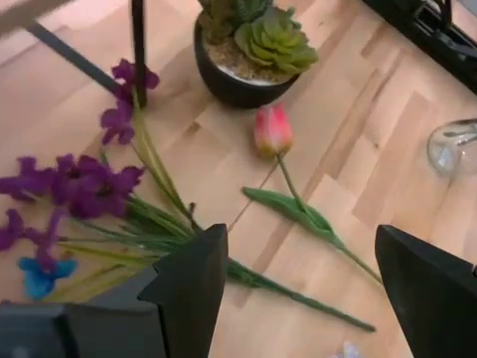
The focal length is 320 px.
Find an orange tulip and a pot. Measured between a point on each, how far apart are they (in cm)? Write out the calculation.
Orange tulip: at (272, 129), depth ≈ 29.8 cm
Pot: at (241, 94), depth ≈ 28.3 cm
Difference in the image plane ≈ 3.9 cm
Depth difference = 29.8 − 28.3 = 1.5 cm
Distance = √(difference in the image plane² + depth difference²) = √(3.9² + 1.5²) = 4.2 cm
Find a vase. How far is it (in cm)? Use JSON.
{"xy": [466, 140], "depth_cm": 39.0}
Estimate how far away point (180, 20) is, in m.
0.35
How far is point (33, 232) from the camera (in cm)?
22.8
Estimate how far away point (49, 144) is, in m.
0.27
